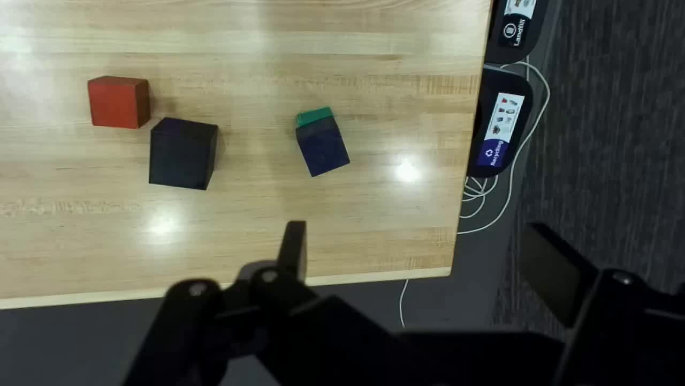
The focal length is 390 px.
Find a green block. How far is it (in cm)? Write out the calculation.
Location: (312, 116)
Edge pixels: (296, 121), (330, 109)
Span in pixels = sqrt((330 - 296)**2 + (121 - 109)**2) = 36 px
True span ~ 4.9 cm
Distance = focal length * true span / span in pixels = 390 * 4.9 / 36 = 53.1 cm
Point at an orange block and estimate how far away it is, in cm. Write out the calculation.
Location: (118, 94)
Edge pixels: (118, 77), (118, 126)
Span in pixels = 126 - 77 = 49 px
True span ~ 5.6 cm
Distance = focal length * true span / span in pixels = 390 * 5.6 / 49 = 44.6 cm
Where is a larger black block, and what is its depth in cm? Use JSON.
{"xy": [182, 138], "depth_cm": 45.1}
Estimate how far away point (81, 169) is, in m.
0.512
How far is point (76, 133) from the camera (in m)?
0.494
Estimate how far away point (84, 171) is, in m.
0.514
